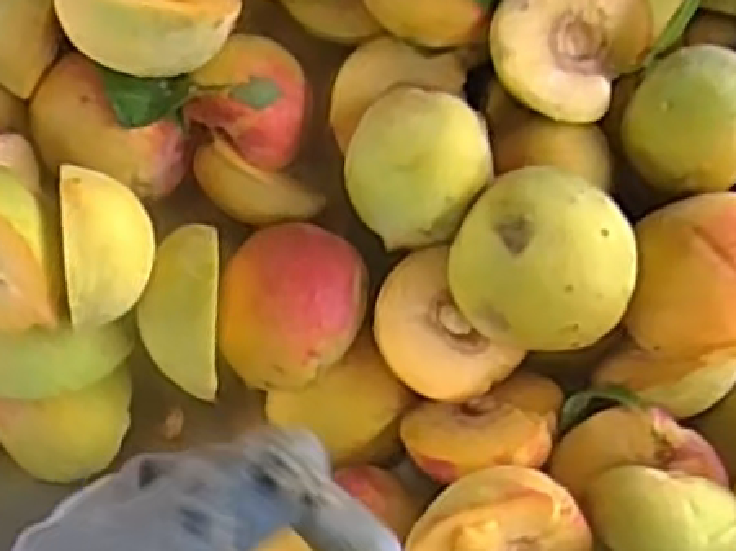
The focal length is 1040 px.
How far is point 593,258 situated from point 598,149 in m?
0.074

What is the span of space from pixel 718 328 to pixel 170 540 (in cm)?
22.9

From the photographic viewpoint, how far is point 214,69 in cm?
41.3

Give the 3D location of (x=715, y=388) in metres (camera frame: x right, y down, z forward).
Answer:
(0.132, 0.043, 0.392)

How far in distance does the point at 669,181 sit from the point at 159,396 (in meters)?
0.231

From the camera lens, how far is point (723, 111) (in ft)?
1.303

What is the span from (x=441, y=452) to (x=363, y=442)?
0.036m

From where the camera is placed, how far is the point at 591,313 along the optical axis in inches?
15.05

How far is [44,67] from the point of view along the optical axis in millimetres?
423

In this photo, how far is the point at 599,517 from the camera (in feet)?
1.223

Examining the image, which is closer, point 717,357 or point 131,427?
point 717,357

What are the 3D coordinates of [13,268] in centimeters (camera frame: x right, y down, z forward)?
(-12.5, -0.3, 36.8)

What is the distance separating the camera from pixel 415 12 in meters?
0.404

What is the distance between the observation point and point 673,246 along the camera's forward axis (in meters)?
0.388

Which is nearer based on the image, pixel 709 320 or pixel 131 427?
pixel 709 320

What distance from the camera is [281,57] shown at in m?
0.422

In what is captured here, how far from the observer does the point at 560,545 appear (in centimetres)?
36.4

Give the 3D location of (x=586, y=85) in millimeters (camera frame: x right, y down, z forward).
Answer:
(87, -76, 413)

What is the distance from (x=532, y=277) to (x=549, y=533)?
0.298 feet

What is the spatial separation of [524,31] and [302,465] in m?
0.210

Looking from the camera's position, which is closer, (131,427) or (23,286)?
(23,286)
